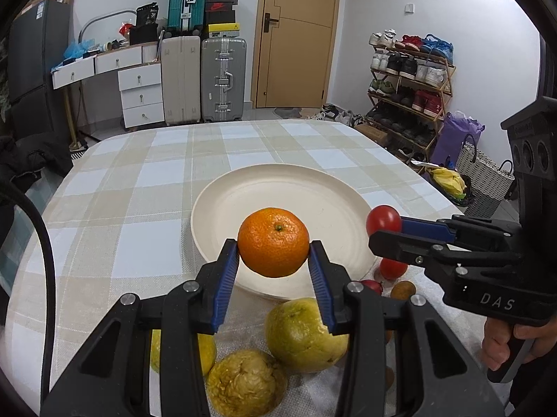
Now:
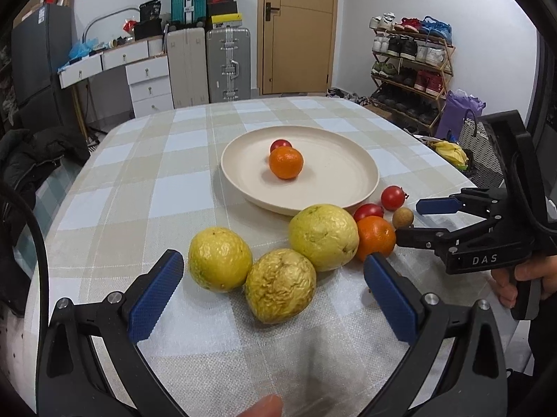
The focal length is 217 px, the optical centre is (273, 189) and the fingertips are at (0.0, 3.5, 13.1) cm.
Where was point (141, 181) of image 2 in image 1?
[107, 225]
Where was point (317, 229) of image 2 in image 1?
[298, 339]
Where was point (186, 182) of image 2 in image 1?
[153, 234]
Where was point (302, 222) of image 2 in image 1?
[281, 326]
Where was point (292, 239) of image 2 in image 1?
[268, 340]
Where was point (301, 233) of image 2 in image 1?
[279, 339]
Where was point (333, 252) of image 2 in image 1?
[315, 363]
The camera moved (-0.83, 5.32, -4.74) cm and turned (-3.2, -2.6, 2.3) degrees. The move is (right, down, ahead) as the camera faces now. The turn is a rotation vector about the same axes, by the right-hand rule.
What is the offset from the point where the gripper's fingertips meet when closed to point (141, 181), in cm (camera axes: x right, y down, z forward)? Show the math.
In image 1: (107, 225)
Lens distortion: too large to triangulate
Depth ≈ 27.3 cm
Right of the camera ≈ -19.1 cm
Down from the camera ≈ -1.1 cm
Offset = (right, down, depth) - fingertips = (-19.1, -1.1, 27.3) - (0.0, 3.5, 13.1) = (-19.1, -4.6, 14.2) cm
Between the fingers? no
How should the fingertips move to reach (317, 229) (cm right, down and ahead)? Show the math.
In image 1: (298, 339)
Lens distortion: too large to triangulate
Depth ≈ 14.8 cm
Right of the camera = (x - centre x) · depth / focal length = (317 - 273) · 14.8 / 217 = 3.0 cm
Down from the camera = (y - centre y) · depth / focal length = (229 - 189) · 14.8 / 217 = 2.7 cm
Offset = (right, down, depth) - fingertips = (3.0, 2.7, 14.8) - (0.0, 3.5, 13.1) = (3.0, -0.8, 1.7) cm
Between the fingers? no
